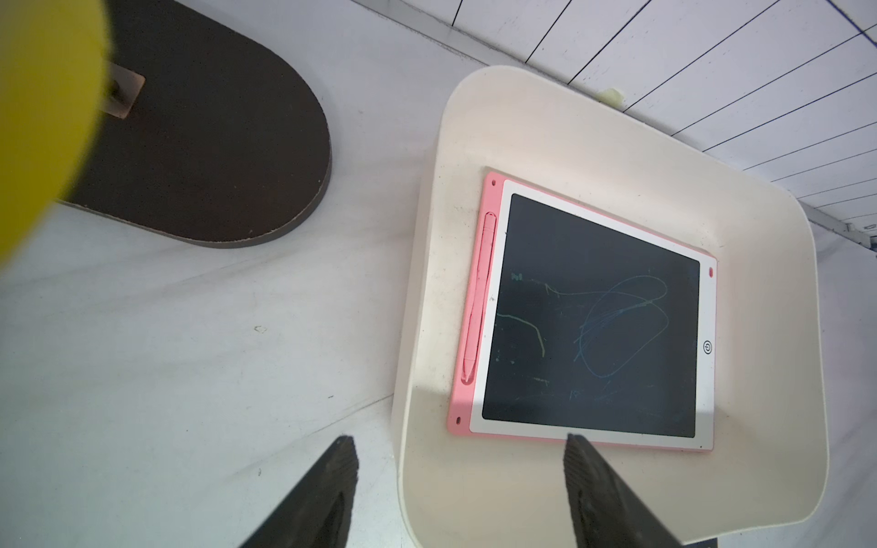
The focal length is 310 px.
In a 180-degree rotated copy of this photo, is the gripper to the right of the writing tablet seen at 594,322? Yes.
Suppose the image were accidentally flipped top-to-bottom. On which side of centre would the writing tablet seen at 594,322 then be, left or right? Right.
